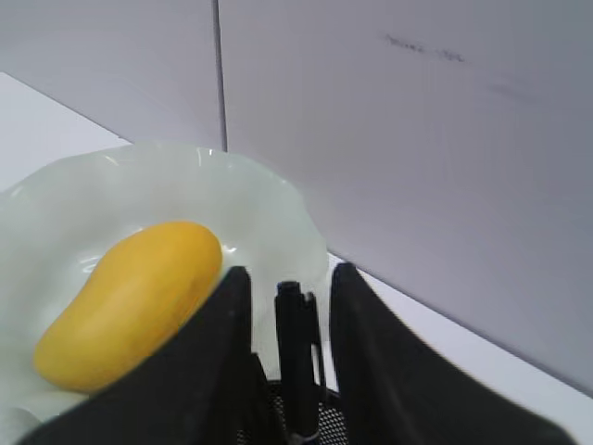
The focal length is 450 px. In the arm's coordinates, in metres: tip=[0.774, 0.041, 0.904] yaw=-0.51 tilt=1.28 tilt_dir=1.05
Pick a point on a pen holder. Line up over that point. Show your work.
Pen holder: pixel (330, 422)
Where the gripper would land: (293, 300)
Offset right in the image ≈ 0.021 m
Offset up in the image ≈ 0.020 m, after correcting for the viewing angle (in raw pixels, the point is below the landing spot)
Image right, in the arm's axes = (cos(yaw), sin(yaw)) = (cos(-0.51), sin(-0.51)) = (0.873, -0.488)
Image up, in the arm's axes = (-sin(yaw), cos(yaw)) = (0.488, 0.873)
Move = offset right × image right + offset up × image up = 0.021 × (0.873, -0.488) + 0.020 × (0.488, 0.873) = (0.028, 0.007) m
New position = tip + move = (0.774, 0.041) + (0.028, 0.007) = (0.802, 0.048) m
Length of the move = √(0.028² + 0.007²) = 0.029 m
Lined up already (within 0.02 m)? 0.029 ≥ 0.02, so no
